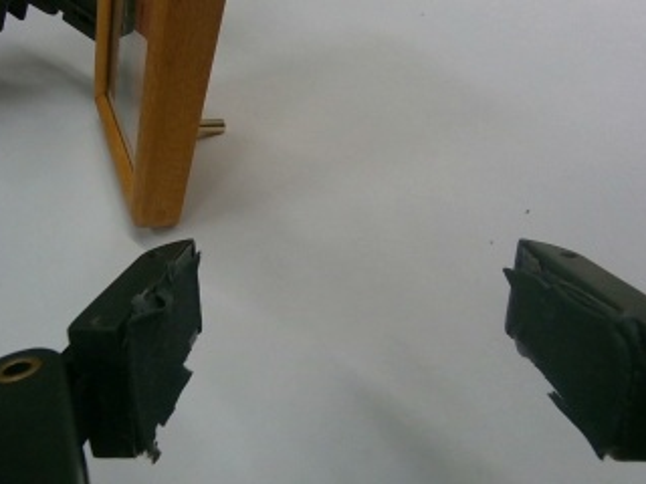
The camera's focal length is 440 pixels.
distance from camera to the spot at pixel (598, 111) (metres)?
About 0.250 m from the camera.
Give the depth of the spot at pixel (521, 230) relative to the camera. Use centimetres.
Roughly 19.9 cm from the viewpoint.
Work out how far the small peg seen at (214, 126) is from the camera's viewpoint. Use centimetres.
The depth is 25.1 cm.
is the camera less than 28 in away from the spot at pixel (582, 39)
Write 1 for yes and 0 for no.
1
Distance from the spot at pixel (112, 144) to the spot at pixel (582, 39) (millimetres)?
309 mm or so.
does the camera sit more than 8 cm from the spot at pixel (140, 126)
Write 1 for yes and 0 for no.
1
